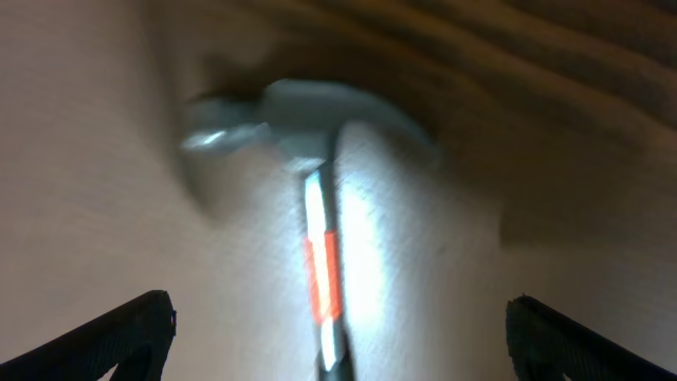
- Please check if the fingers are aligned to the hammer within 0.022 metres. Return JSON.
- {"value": false}
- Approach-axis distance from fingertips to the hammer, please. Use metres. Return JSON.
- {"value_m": 0.027}
